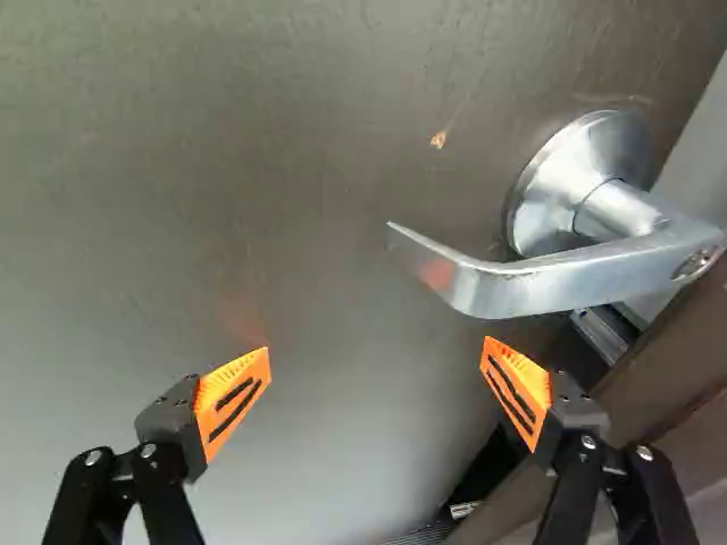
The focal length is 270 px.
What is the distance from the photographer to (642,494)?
0.086 m

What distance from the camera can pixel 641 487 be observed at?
8.8cm

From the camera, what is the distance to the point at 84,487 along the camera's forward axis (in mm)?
86

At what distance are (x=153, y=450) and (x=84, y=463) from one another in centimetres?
2.5

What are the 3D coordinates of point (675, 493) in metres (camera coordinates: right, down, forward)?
(0.099, 0.068, 0.084)

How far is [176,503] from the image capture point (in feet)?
0.278

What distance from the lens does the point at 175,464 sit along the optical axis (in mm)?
98

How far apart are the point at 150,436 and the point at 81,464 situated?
0.026m

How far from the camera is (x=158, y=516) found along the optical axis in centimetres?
8.2

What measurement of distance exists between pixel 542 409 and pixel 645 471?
0.036m

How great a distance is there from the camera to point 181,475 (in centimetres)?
10.0

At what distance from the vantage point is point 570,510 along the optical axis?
0.268 ft

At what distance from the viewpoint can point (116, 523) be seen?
91 millimetres

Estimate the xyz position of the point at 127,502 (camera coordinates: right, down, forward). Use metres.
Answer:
(-0.093, 0.082, 0.100)

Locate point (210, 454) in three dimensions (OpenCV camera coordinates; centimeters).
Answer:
(-7.3, 7.6, 12.1)
